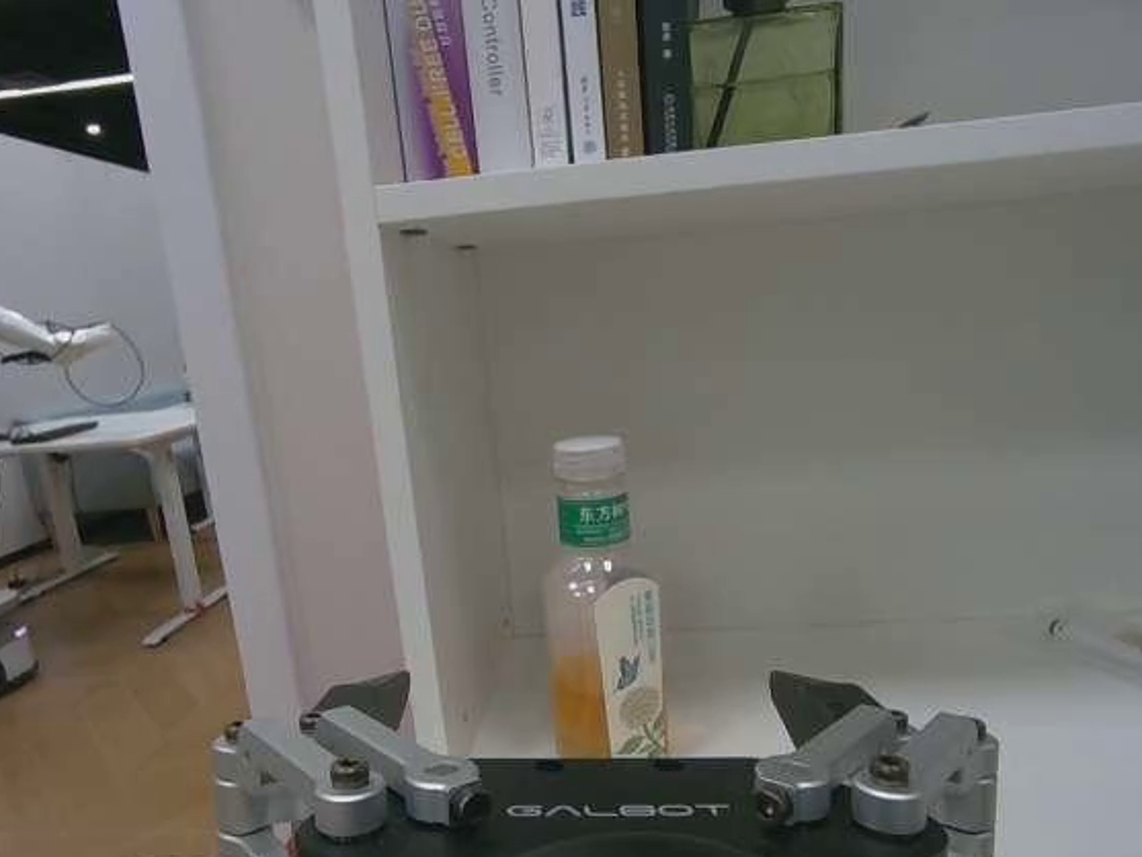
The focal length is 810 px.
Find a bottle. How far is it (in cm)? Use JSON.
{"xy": [599, 603], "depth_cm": 44.4}
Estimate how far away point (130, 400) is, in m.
3.73
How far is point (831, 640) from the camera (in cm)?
64.3
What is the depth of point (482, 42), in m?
0.43
